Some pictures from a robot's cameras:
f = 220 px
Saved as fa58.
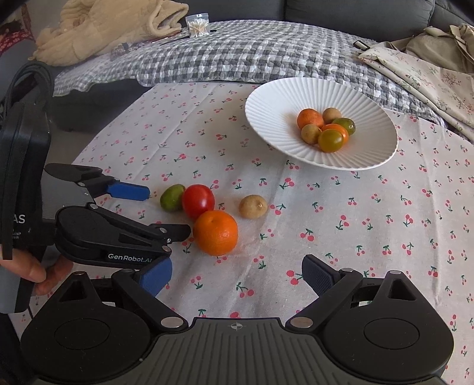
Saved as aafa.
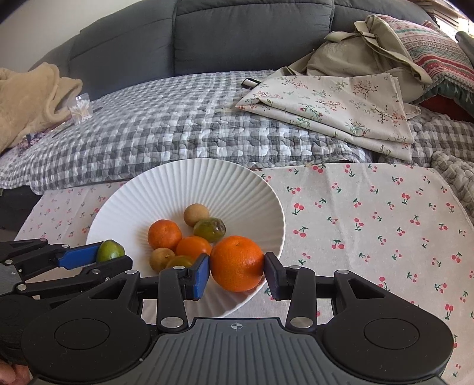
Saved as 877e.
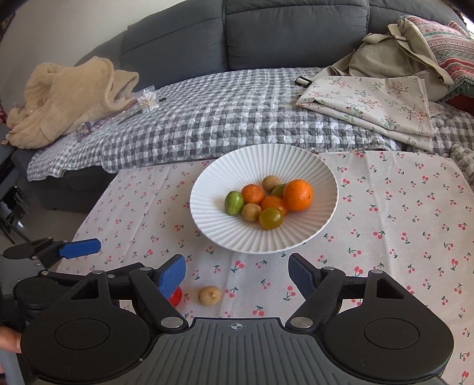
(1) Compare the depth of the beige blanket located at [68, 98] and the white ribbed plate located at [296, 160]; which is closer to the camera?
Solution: white ribbed plate
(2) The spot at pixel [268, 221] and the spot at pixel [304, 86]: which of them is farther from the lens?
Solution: spot at pixel [304, 86]
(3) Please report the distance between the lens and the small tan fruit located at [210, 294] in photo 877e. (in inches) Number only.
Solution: 9.7
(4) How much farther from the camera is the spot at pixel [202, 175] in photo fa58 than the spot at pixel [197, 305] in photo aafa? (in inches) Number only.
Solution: 4.5
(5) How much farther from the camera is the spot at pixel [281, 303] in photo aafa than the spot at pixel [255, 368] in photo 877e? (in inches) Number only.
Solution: 5.8
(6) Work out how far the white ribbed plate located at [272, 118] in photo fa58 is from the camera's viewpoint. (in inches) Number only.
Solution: 11.3
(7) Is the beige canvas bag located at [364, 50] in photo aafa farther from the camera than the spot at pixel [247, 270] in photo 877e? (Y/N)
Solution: Y
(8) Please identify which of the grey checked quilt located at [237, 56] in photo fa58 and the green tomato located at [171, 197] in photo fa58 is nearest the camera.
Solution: green tomato
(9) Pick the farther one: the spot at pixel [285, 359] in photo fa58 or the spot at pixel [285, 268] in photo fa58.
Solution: spot at pixel [285, 268] in photo fa58
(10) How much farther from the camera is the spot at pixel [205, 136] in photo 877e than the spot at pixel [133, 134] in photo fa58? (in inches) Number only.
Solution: 4.0
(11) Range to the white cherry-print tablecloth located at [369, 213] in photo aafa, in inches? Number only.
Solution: 9.5
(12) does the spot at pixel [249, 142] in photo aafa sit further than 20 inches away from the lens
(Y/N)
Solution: N
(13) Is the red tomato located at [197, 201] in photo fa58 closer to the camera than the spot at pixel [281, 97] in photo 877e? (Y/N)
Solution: Y
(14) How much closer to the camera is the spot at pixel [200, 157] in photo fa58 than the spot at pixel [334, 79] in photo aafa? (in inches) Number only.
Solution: 4.0
